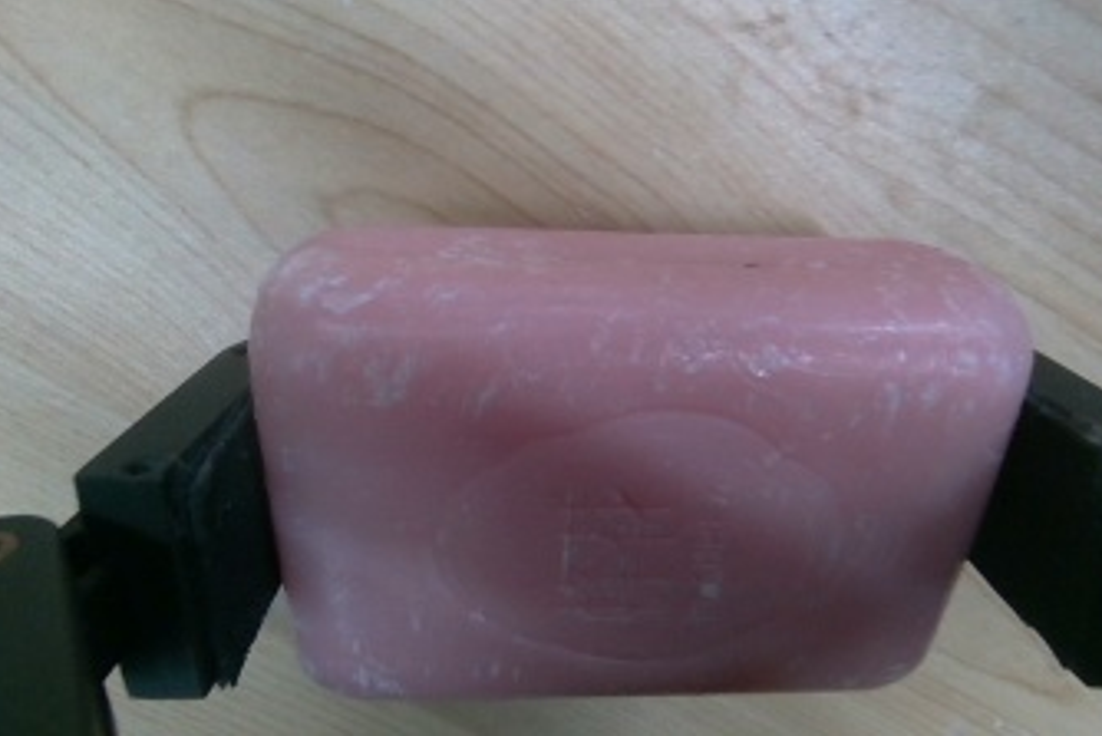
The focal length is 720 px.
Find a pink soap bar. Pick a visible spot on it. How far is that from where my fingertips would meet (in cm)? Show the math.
Where the fingertips would meet: pixel (632, 381), depth ≈ 11.2 cm
Pink soap bar: pixel (638, 467), depth ≈ 6.5 cm
Ahead = object depth − fingertip depth = 6.5 − 11.2 = -4.7 cm
Right of the fingertips ≈ -0.3 cm
Down from the fingertips ≈ 0.5 cm
Distance = √(ahead² + right² + down²) = √((-4.7)² + (-0.3)² + 0.5²) = 4.7 cm
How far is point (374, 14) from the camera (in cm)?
9.0
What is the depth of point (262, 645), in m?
0.123
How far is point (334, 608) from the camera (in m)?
0.073
